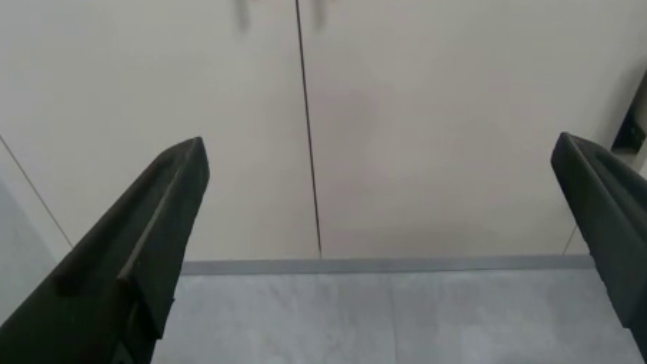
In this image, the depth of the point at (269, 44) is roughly 52.5 cm.
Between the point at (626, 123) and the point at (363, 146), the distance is 34.7 cm.
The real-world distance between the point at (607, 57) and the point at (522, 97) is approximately 10.4 cm.
